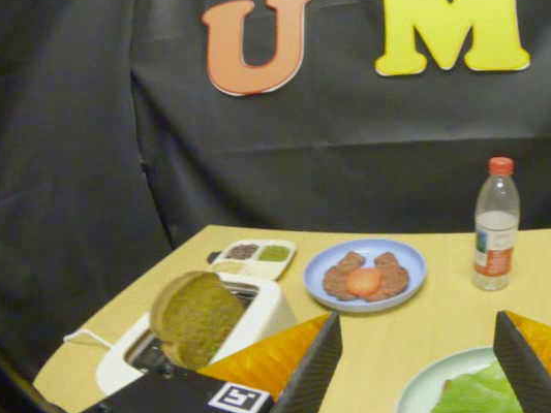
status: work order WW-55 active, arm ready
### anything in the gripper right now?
No, the jaws are open and nothing is visibly held between them.

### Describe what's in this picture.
A wrist or gripper camera view of a light wood table with a white toaster with bread in it, a blue plate of food, a sectioned dish, a plate with something leafy green and a red-capped bottle, in front of a black cloth with big letters on it.

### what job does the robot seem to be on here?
Looks like a breakfast or toast-making task at the toaster.

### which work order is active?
Work order WW-55 is active.

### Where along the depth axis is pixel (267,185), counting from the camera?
87.7 cm.

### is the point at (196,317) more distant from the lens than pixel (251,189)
No.

